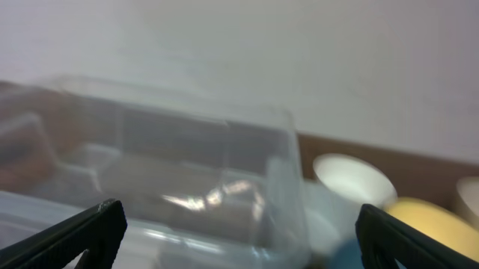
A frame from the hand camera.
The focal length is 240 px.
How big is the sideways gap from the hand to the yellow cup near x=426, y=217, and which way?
267 millimetres right
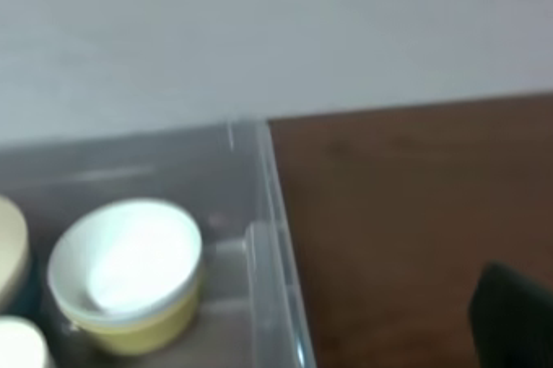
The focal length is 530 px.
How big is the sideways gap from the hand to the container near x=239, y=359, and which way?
20 millimetres right
